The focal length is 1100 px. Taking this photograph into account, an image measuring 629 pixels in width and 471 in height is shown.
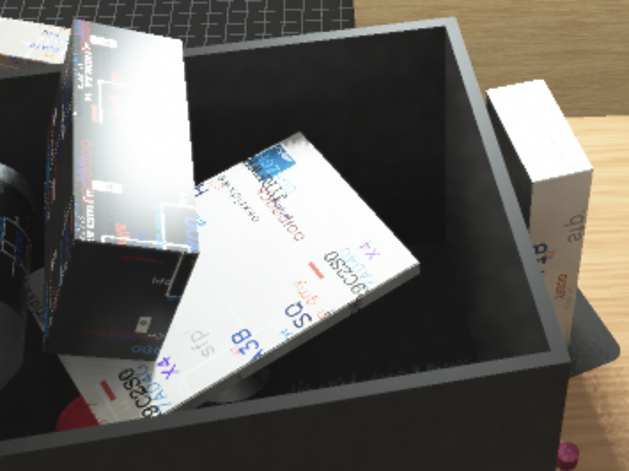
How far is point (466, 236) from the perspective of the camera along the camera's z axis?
2.610ft

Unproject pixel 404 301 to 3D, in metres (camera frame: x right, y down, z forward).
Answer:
(0.071, 0.053, 0.873)

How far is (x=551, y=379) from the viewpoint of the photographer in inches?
22.29

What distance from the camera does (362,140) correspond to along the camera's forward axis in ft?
2.702

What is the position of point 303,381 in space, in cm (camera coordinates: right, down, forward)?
(-0.8, 11.0, 83.0)

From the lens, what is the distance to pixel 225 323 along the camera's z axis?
68.3cm

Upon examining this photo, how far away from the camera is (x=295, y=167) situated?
756 mm

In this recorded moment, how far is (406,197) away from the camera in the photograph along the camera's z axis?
872 mm

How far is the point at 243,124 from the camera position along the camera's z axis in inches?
31.52

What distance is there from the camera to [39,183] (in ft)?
2.690

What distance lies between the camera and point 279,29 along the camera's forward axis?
254.2 centimetres
